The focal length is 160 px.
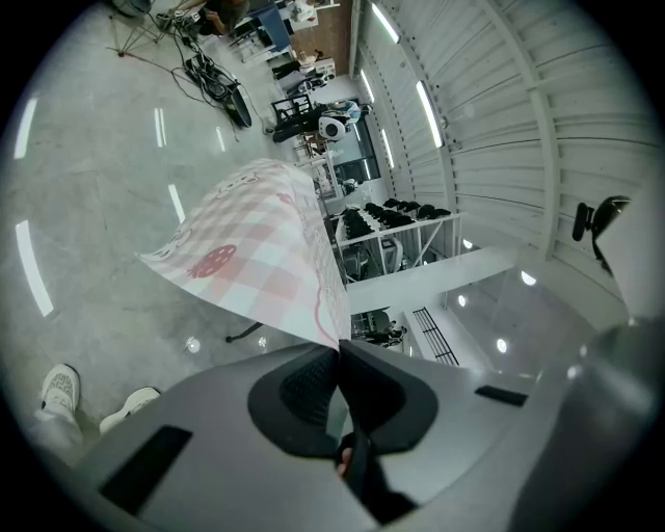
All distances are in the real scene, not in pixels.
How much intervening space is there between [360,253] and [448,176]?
2.555m

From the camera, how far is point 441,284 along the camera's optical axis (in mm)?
1292

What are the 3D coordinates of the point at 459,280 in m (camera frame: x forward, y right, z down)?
(1.263, 1.182, 0.134)

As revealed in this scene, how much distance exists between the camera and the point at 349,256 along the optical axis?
157.8 centimetres

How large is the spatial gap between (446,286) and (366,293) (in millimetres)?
750

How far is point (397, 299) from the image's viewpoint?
4.311 ft

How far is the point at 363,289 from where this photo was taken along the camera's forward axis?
145.7 centimetres

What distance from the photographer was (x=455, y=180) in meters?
2.304

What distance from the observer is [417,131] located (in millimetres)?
2752

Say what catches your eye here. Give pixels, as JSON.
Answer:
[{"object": "tablecloth", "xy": [265, 261]}]

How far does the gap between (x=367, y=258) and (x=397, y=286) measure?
43.2 centimetres

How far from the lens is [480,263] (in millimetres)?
1296

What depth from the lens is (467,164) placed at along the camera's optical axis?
6.138 feet

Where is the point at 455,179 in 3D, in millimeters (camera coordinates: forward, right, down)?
(2289, 2244, -1613)

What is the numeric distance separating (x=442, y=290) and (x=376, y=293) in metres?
0.603
